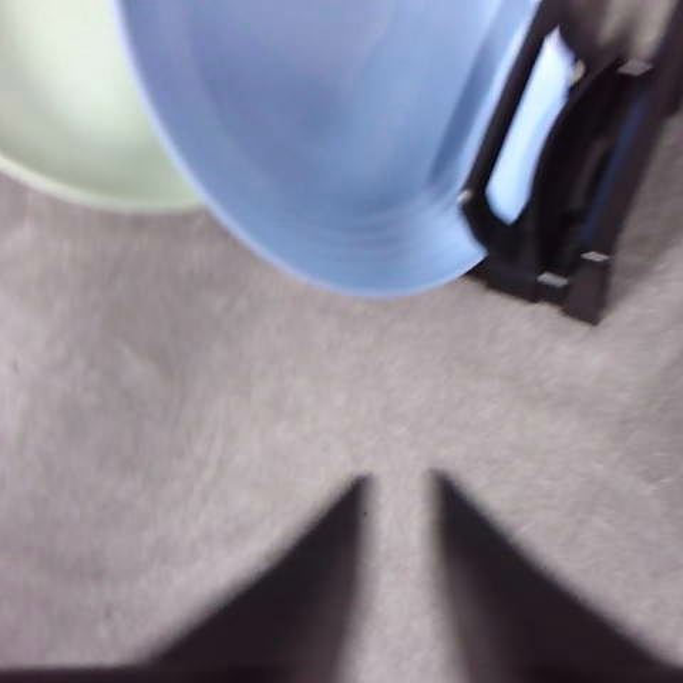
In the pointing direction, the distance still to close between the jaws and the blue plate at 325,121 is 148 mm.
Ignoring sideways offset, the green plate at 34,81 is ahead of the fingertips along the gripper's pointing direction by 188 mm.
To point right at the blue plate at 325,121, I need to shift 28 mm left and 61 mm up.
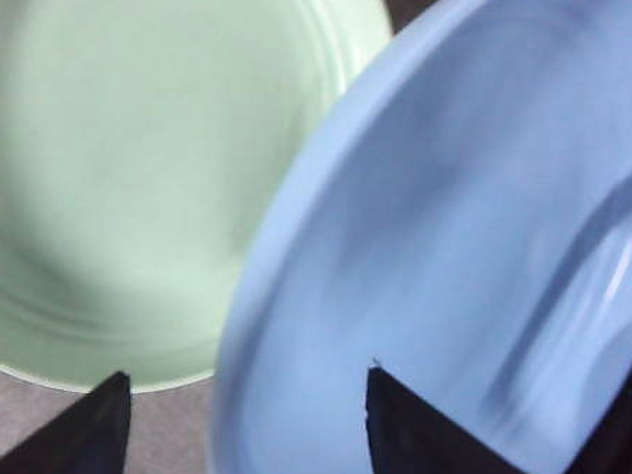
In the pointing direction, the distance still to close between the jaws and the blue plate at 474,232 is 75 mm.
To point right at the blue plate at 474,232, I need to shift 68 mm right and 4 mm up.
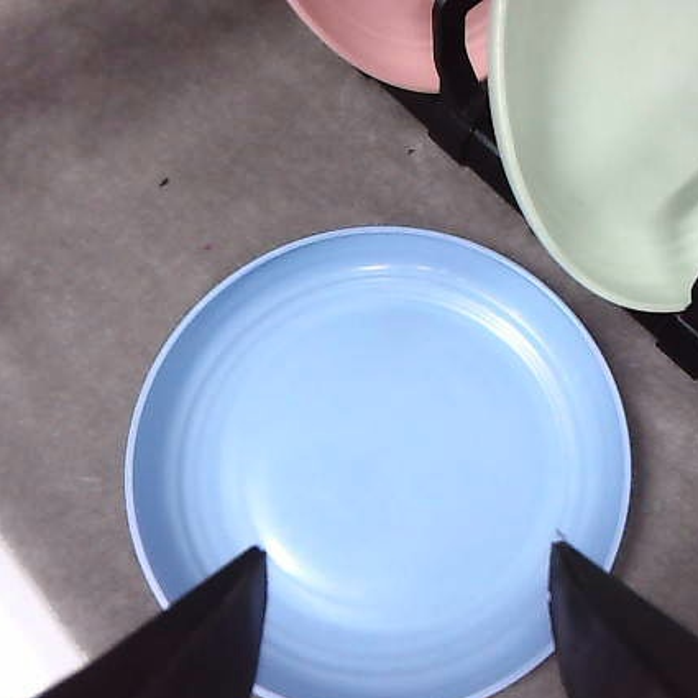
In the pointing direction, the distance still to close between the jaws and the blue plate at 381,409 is 193 mm.
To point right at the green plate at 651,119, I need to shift 100 mm right and 66 mm up.
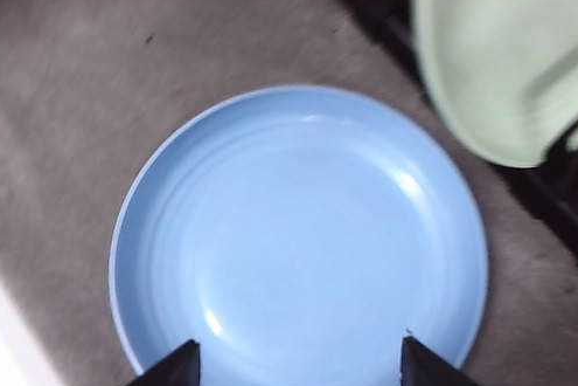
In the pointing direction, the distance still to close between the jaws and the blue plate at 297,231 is 181 mm.
